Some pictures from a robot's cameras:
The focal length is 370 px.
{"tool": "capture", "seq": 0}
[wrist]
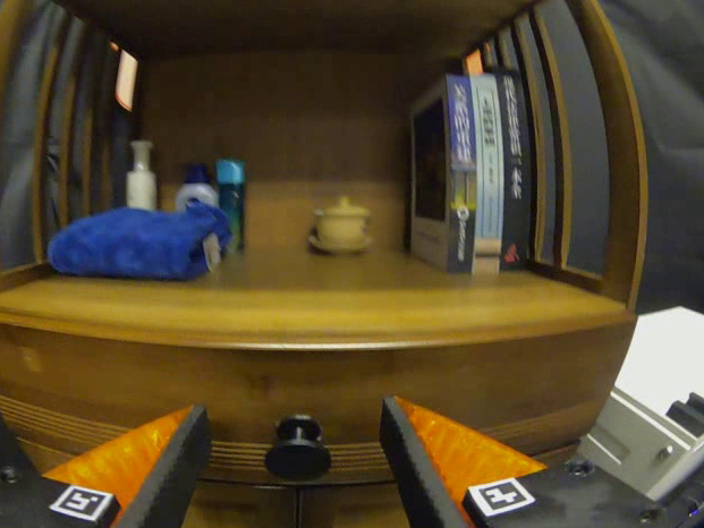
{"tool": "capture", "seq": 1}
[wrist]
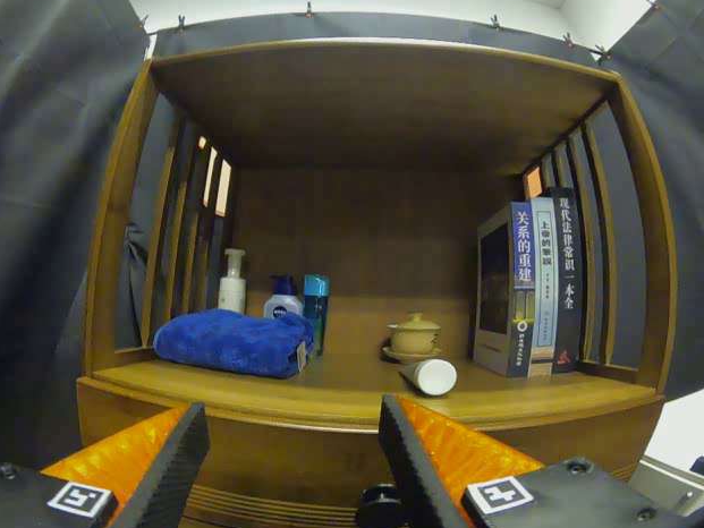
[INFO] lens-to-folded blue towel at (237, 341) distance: 39 centimeters
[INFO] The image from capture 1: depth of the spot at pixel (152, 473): 8 centimeters
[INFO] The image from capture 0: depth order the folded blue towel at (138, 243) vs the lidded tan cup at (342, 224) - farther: The lidded tan cup
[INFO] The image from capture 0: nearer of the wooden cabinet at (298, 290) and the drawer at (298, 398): The drawer
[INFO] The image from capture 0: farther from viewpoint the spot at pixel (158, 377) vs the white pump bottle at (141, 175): The white pump bottle at (141, 175)
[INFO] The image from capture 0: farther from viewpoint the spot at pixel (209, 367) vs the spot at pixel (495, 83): The spot at pixel (495, 83)
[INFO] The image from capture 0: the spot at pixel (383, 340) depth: 21 centimeters
